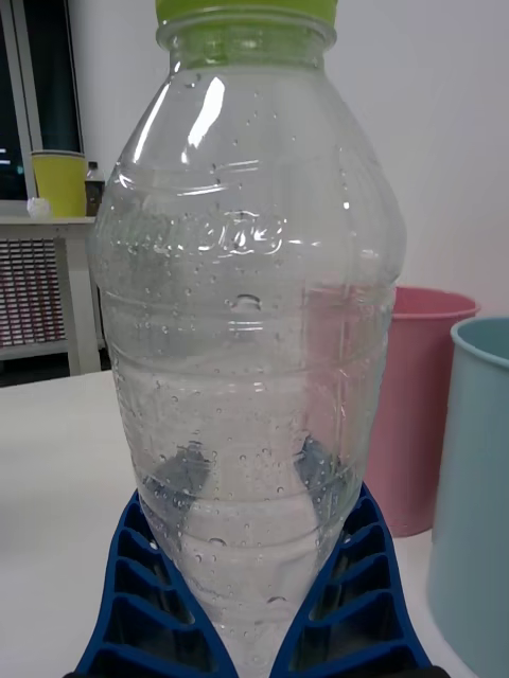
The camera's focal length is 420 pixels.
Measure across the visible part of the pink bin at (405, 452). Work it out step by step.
Real span ≈ 25.5 cm
Edges: (394, 535), (439, 290)
Span in pixels = √((439 − 394)² + (535 − 290)²) = 249 px
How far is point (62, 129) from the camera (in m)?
3.201
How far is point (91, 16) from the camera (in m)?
2.209
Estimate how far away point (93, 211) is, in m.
1.439
